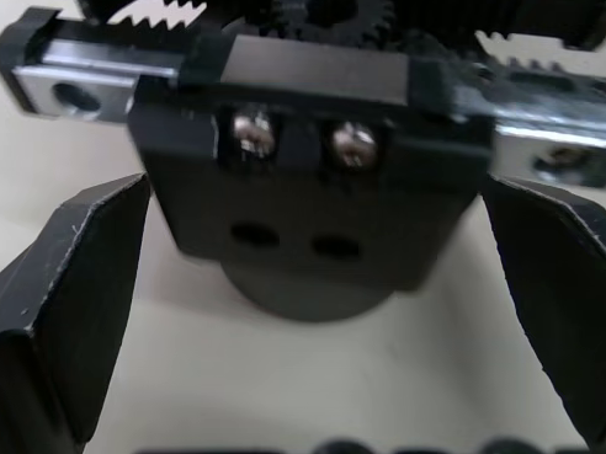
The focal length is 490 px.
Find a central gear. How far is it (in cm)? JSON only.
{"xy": [341, 10], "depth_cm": 7.7}
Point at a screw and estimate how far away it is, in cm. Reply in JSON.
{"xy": [355, 145], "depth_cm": 5.7}
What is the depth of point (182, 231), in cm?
7.1
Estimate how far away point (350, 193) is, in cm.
6.2
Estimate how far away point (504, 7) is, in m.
0.077
